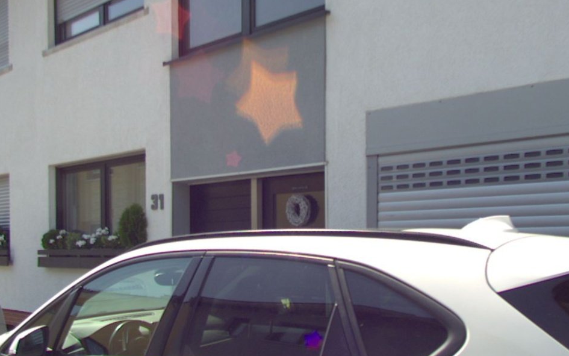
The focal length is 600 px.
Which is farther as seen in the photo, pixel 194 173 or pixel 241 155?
pixel 194 173

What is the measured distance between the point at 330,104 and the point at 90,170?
4.26 m

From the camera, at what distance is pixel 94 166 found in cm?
794

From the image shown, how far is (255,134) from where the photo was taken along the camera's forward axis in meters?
5.81

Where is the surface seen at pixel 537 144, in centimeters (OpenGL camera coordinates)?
(172, 21, -420)

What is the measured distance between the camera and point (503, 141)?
14.2 ft

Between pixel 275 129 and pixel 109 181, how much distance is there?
9.80 feet

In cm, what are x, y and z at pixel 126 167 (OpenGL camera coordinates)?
(-212, 14, -803)

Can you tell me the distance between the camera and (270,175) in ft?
19.7

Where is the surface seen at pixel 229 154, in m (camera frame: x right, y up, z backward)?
(-0.55, 0.22, -6.01)

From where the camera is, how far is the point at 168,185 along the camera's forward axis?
260 inches

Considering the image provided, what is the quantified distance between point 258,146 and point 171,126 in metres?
1.30

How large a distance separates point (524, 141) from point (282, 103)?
2228 millimetres

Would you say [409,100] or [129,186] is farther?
[129,186]

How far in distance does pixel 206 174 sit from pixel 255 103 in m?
0.91

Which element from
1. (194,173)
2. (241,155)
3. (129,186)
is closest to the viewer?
(241,155)

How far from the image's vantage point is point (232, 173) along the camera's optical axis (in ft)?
19.7

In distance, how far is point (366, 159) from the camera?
5.03 meters

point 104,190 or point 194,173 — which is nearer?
point 194,173

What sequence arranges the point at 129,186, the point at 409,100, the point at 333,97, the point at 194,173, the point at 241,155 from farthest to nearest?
the point at 129,186
the point at 194,173
the point at 241,155
the point at 333,97
the point at 409,100

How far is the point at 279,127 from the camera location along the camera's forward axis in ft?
18.4

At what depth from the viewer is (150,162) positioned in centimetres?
769

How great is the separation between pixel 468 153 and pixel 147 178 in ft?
12.3
